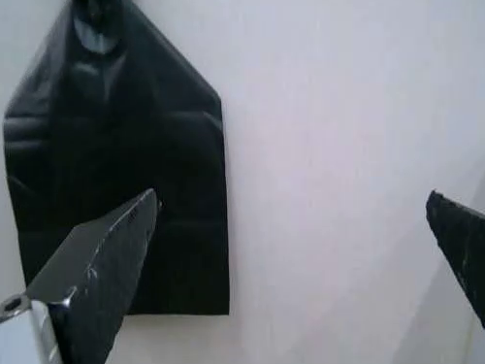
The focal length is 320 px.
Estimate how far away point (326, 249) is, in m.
0.466
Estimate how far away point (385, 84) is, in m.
0.403
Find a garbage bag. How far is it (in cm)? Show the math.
Pixel: (112, 118)
Endpoints: (4, 140), (222, 134)
Size in the image = √((222 - 4)² + (140 - 134)²) = 218 px
Real size ≈ 29.4 cm
Depth = focal length × real size / size in the image = 320 × 29.4 / 218 = 43.2 cm
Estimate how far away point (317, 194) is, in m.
0.445
